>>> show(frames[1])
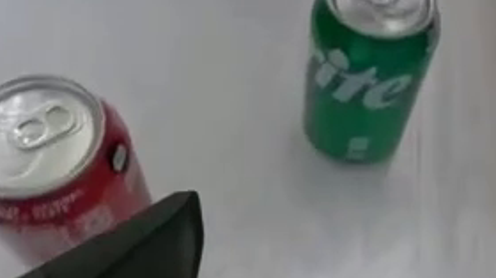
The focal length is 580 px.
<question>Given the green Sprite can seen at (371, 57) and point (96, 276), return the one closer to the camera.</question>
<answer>point (96, 276)</answer>
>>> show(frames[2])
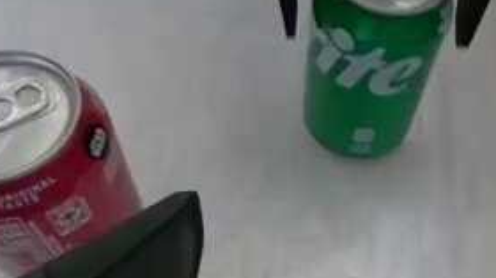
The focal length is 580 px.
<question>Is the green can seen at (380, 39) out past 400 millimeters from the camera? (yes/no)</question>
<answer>No.</answer>
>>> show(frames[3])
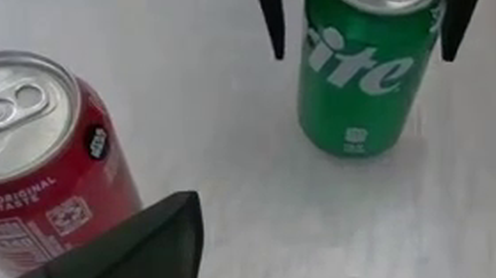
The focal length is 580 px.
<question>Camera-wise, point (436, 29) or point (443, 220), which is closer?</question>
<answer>point (436, 29)</answer>
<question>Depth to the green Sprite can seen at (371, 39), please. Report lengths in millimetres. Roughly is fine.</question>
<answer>249</answer>
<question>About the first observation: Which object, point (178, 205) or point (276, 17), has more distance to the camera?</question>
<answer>point (276, 17)</answer>
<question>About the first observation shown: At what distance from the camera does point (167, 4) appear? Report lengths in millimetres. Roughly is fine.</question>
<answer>443</answer>
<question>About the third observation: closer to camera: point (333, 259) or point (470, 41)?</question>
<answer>point (333, 259)</answer>
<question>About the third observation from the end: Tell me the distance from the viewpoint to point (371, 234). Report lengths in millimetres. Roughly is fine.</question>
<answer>340</answer>
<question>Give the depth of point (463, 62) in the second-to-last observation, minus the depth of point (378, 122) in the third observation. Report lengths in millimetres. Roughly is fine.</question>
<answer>79</answer>
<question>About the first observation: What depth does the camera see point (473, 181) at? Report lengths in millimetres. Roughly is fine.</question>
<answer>355</answer>
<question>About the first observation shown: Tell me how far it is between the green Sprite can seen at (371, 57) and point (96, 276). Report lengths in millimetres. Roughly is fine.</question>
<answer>215</answer>
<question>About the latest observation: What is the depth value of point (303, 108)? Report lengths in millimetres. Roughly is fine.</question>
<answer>326</answer>
